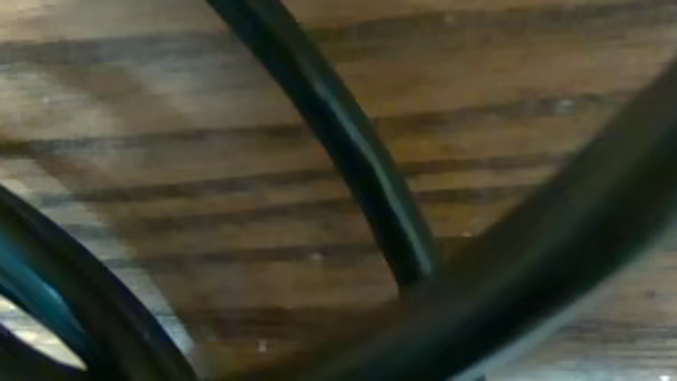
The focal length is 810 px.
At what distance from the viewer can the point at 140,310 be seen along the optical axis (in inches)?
3.17

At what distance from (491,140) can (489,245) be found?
1.0 centimetres

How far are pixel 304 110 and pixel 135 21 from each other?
0.063ft

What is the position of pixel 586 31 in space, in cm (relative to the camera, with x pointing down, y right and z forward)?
(-1.4, 2.1, 7.3)

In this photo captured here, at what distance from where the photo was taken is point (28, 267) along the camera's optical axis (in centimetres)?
7.6

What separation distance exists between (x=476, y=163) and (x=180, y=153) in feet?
0.098

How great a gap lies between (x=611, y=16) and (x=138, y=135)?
0.047 m

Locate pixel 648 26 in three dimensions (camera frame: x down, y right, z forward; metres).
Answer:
(-0.014, 0.026, 0.073)

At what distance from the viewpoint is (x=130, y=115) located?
0.270 ft

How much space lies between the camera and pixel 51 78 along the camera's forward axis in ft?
0.269

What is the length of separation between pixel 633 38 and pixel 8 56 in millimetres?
61

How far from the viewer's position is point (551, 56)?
0.245 feet

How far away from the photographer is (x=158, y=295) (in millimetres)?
89

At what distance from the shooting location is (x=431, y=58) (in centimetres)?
7.6

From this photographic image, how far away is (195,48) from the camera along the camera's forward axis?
79 millimetres

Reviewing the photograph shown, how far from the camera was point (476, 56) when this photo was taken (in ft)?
0.248

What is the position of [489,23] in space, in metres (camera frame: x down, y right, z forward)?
(-0.015, 0.013, 0.074)
